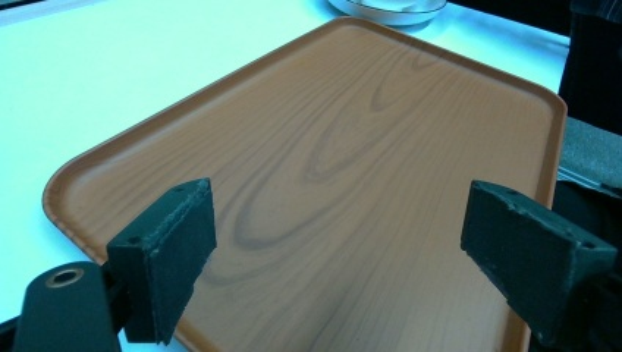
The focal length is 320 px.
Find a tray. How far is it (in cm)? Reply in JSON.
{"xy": [342, 138], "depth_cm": 25.9}
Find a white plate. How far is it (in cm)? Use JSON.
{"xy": [398, 16], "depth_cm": 39.2}
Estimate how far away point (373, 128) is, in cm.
27.1
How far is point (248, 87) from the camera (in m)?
0.291
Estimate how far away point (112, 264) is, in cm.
6.6
